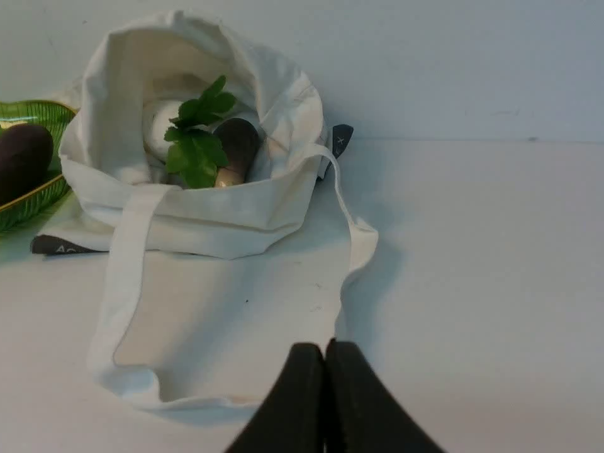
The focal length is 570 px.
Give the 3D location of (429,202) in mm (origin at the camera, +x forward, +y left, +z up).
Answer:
(453, -101, 19)

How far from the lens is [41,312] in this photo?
350 mm

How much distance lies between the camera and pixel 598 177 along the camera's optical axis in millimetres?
485

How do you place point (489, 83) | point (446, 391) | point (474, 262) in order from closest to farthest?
point (446, 391) < point (474, 262) < point (489, 83)

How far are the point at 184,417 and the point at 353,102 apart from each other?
0.346 metres

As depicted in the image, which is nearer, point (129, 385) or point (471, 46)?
point (129, 385)

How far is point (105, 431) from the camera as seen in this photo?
281mm

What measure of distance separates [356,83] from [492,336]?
282 mm

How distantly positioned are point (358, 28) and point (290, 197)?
184mm

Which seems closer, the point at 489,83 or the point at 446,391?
the point at 446,391

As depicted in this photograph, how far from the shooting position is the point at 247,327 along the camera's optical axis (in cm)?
34.1

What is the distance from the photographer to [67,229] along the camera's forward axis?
416 millimetres

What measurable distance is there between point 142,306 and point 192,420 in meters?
0.095

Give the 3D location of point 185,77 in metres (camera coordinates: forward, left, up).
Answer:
(0.454, 0.092, 0.119)

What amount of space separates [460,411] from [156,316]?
18.3 cm

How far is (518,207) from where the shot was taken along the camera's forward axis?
17.58 inches

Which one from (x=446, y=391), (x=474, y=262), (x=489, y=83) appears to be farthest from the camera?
(x=489, y=83)

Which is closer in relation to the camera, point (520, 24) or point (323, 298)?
point (323, 298)

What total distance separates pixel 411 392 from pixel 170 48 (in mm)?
300

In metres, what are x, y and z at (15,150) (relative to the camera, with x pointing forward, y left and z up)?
(0.425, 0.214, 0.057)

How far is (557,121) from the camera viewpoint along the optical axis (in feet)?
1.722

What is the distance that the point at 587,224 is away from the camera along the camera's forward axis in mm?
428

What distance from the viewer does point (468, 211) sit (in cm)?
44.1
